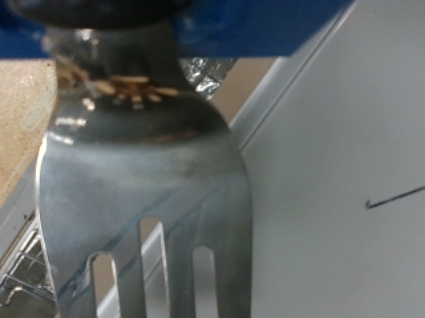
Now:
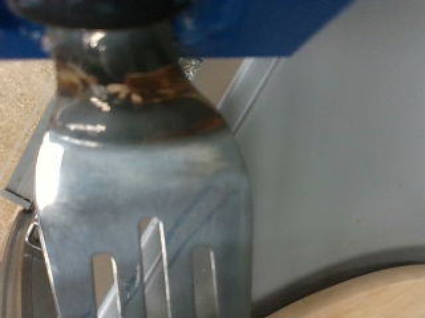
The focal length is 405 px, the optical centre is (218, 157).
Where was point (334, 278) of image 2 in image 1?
out of view
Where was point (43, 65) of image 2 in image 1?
[21, 134]
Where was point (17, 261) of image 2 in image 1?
out of view
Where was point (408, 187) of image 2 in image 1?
out of view
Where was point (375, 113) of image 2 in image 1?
[259, 277]
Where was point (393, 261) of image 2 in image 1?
out of view
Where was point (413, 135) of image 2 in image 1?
[292, 294]
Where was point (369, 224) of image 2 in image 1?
out of view
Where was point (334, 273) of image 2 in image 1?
out of view
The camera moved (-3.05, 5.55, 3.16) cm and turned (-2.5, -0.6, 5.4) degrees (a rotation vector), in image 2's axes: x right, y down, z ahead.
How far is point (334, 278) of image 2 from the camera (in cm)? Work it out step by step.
Match in image 1: out of view, so can't triangulate
Depth ≈ 15.3 cm
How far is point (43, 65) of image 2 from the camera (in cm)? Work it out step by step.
Match in image 1: (21, 134)
Lens distortion: small
Without the rotation = (21, 134) rotated by (2.5, 0.6, -5.4) degrees = (24, 135)
Parallax in y = 135 - 65 = 70 px
Pixels from centre = 135 - 157 = -22 px
Depth = (focal length × move down - pixels from centre × move ahead) / parallax = (405 × 5.55 - (-22) × 3.16) / 70 = (2247.75 - (-69.52)) / 70 = 2317.27 / 70 = 33.1 cm
